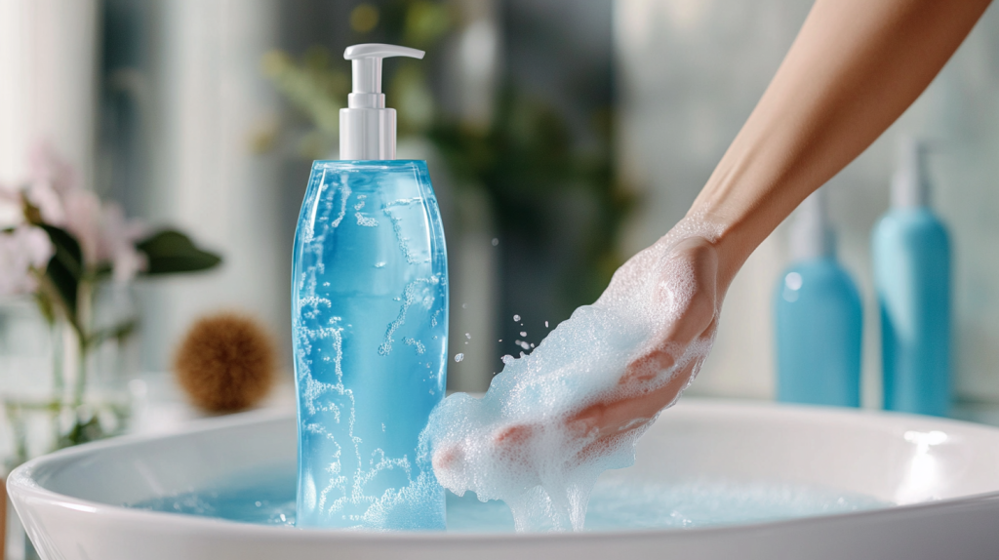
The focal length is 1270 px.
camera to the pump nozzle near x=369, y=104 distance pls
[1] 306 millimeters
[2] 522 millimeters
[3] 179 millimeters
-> [2] 522 millimeters
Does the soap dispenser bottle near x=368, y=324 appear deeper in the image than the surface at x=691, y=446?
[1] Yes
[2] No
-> [2] No
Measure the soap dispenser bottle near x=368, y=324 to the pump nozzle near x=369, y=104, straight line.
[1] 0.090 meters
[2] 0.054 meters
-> [1] 0.090 meters
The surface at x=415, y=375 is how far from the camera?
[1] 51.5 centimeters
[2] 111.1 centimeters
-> [1] 51.5 centimeters
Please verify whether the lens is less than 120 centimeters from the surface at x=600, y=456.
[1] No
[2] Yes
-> [2] Yes
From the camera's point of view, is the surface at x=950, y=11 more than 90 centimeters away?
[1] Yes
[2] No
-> [2] No
